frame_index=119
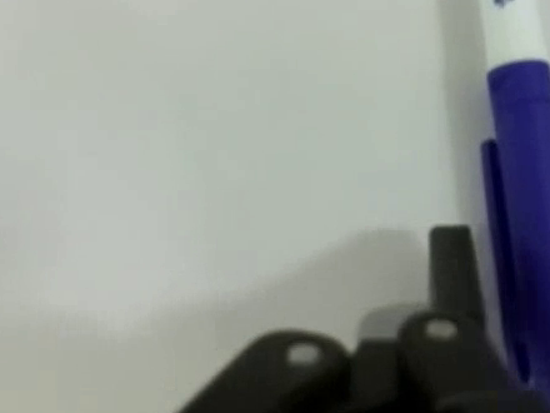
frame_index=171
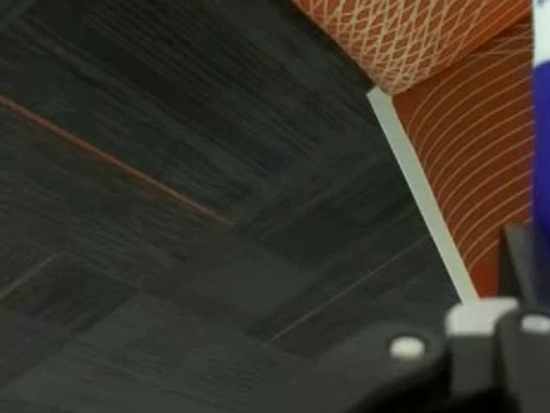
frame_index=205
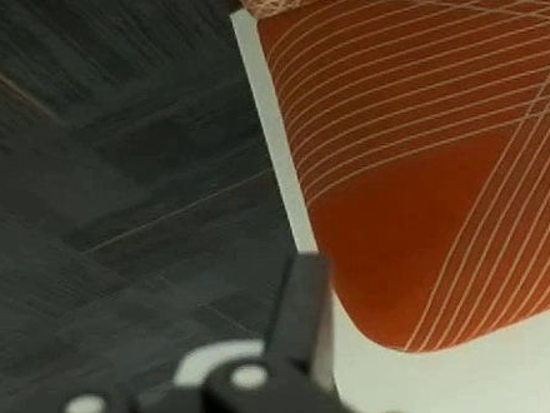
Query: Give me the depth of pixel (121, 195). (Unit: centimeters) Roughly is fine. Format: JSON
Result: {"answer_cm": 186}
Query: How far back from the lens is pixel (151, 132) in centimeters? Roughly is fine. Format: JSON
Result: {"answer_cm": 171}
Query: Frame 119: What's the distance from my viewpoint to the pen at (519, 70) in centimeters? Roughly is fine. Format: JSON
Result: {"answer_cm": 16}
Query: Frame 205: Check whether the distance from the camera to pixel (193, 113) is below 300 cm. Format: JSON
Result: {"answer": true}
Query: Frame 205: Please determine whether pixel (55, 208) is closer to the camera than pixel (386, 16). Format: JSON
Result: {"answer": false}
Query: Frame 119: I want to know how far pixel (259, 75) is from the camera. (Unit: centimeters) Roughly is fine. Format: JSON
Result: {"answer_cm": 19}
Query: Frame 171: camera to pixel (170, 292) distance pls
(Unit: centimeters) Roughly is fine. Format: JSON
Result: {"answer_cm": 180}
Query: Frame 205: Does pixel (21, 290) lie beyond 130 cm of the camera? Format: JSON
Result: {"answer": true}
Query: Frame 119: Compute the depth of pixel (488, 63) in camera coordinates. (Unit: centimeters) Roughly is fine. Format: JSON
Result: {"answer_cm": 17}
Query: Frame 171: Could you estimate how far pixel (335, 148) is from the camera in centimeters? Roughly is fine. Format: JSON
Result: {"answer_cm": 160}
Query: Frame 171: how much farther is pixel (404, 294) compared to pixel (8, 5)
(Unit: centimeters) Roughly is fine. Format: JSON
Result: {"answer_cm": 79}
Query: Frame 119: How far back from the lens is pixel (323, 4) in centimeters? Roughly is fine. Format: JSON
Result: {"answer_cm": 19}
